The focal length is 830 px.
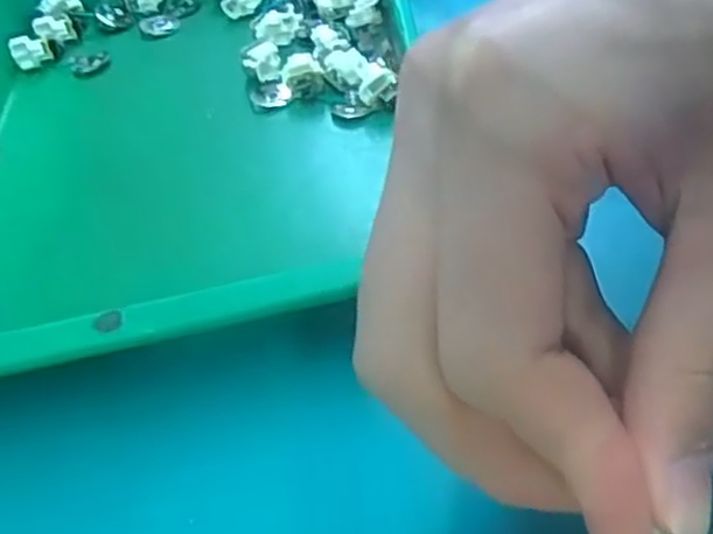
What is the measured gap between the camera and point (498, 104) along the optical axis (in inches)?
4.96

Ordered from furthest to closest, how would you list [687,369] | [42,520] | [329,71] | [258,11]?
[258,11], [329,71], [42,520], [687,369]

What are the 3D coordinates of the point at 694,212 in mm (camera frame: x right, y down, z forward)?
(61, -10, 142)

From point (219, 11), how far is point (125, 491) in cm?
20.3

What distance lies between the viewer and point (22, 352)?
0.23m

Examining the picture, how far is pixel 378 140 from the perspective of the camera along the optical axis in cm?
28.7

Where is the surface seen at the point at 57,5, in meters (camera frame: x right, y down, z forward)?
(-0.118, -0.108, 0.359)

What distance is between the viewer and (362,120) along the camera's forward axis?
0.966ft

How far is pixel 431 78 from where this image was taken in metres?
0.14

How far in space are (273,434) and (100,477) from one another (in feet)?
0.14

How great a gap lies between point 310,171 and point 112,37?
12.3 centimetres

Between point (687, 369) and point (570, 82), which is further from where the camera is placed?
point (687, 369)

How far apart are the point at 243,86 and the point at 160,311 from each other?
0.379ft

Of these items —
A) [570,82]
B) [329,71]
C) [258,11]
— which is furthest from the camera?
[258,11]

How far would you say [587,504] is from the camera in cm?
14.2

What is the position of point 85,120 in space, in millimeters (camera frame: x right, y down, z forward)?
(-97, -56, 330)

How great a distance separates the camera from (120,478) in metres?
0.23

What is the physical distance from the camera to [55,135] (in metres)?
0.33

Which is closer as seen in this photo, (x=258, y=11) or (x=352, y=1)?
(x=352, y=1)

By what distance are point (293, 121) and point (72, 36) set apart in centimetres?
11.3

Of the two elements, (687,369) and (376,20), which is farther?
(376,20)

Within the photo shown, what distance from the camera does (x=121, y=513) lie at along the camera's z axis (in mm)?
230
